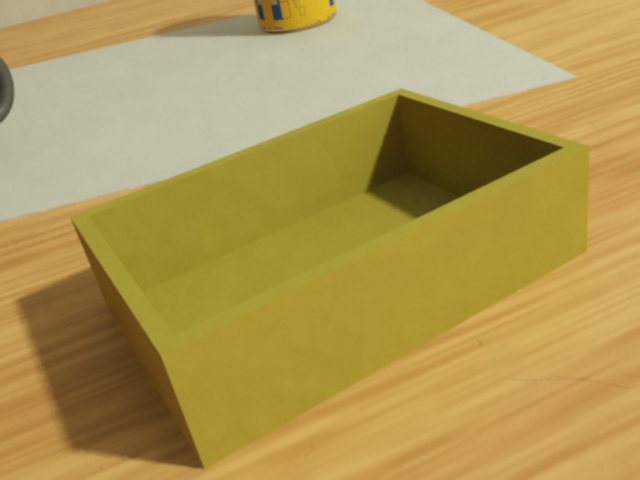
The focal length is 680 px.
| the tray seen at x=312, y=220 range from camera (millimetres) | 296 |
| Distance (the surface at x=443, y=194, the tray seen at x=312, y=220) (millimetres) | 58 |
| the surface at x=307, y=177 z-depth (millimetres) | 291 |
| camera range to the surface at x=501, y=326 (millimetres) | 219 |
| distance camera to the surface at x=283, y=128 (millimetres) | 405 |
| the surface at x=443, y=194 or the surface at x=594, y=450 in front | surface at x=594, y=450 |
| range the surface at x=283, y=128 to the surface at x=594, y=450 (millimetres) | 278 |
